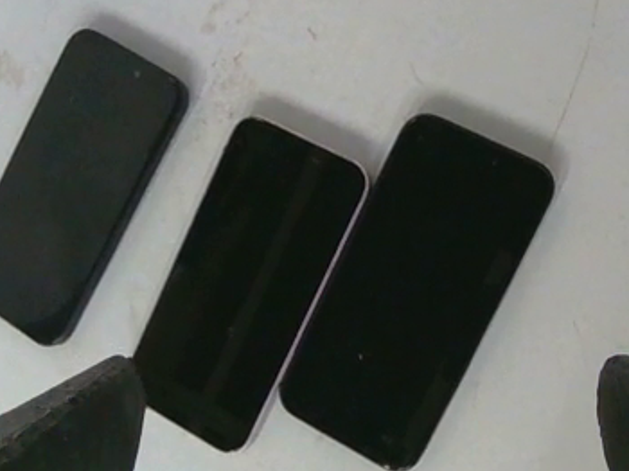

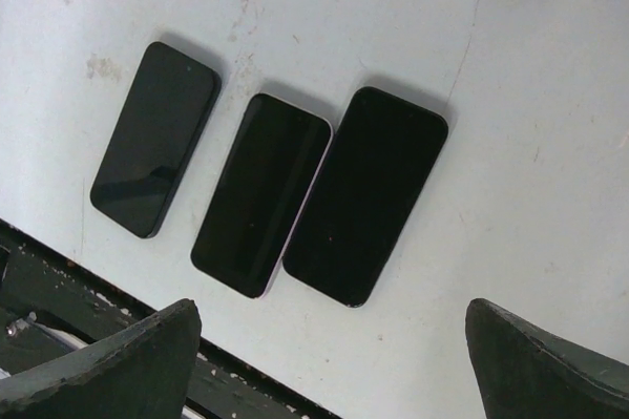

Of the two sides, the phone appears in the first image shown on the left.
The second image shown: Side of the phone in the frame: left.
